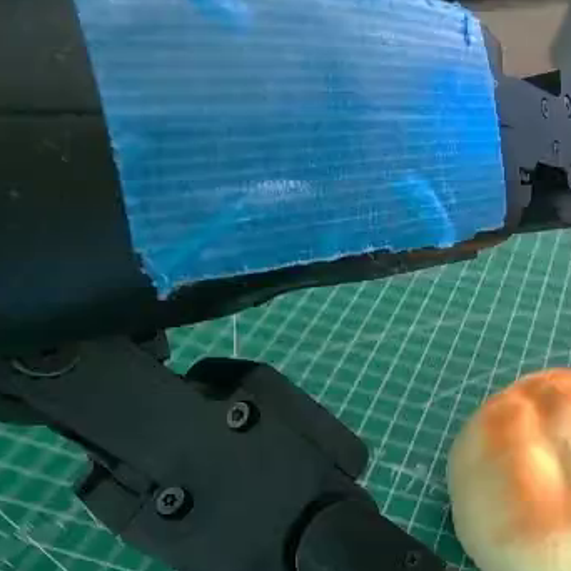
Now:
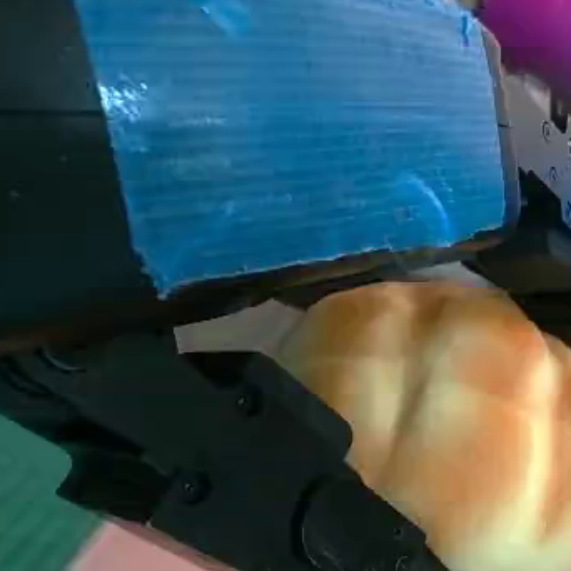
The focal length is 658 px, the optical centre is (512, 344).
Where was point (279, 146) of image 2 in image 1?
on the gripper
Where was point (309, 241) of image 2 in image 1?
on the gripper
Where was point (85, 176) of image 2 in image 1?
on the gripper
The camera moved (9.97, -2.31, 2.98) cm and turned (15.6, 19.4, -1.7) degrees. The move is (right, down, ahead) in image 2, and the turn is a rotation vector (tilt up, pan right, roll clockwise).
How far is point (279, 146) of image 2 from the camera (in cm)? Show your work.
In image 1: it moves with the camera, so can't triangulate
Depth by eye ≈ 6.2 cm
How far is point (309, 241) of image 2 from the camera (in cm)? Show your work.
In image 1: it moves with the camera, so can't triangulate
Depth by eye ≈ 6.5 cm
